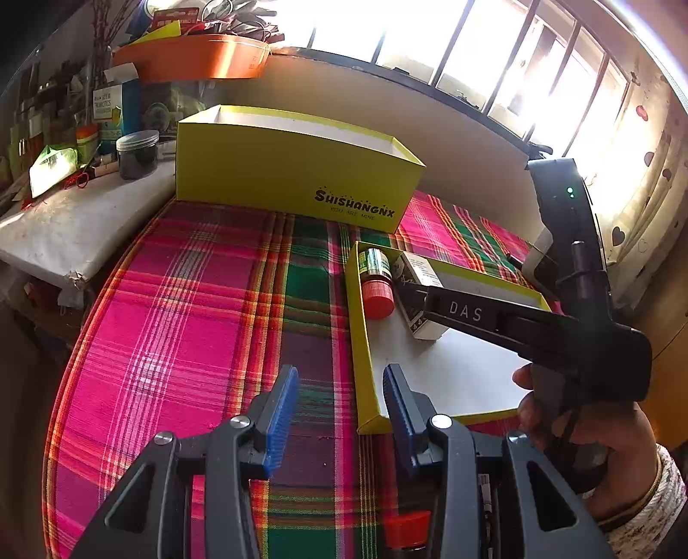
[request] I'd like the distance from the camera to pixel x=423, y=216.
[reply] Roughly 15.4in.
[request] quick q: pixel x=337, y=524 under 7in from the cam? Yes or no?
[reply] Yes.
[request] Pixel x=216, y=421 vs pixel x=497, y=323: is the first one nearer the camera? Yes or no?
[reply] No.
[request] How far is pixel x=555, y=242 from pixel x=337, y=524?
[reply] Roughly 7.1in.
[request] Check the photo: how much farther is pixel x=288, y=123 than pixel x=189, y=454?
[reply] Roughly 9.8in.
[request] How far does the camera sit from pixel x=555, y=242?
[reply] Roughly 3.5in.
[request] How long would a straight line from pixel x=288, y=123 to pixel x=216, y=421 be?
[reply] Roughly 14.7in.
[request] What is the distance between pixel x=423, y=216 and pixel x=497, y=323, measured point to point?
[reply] Roughly 13.1in.
